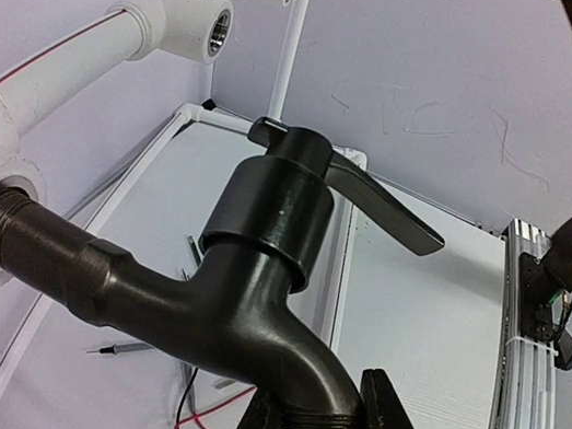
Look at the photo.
The TCP must translate sideways to align with the faucet at (243,270), by 2 cm left.
The horizontal and vertical correction to target the spout at (308,373) is 0 cm left and 2 cm up.
Relative to the camera, the faucet at (243,270) sits at a depth of 8 cm.
